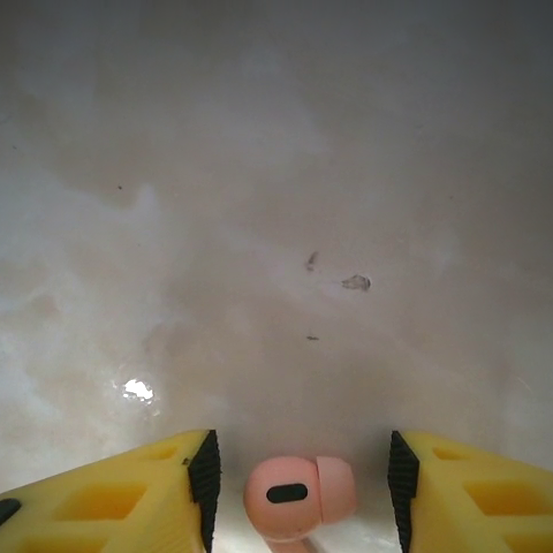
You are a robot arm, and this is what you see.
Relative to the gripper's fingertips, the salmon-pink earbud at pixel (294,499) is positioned 0.1 in left, 0.0 in down and 0.4 in back.
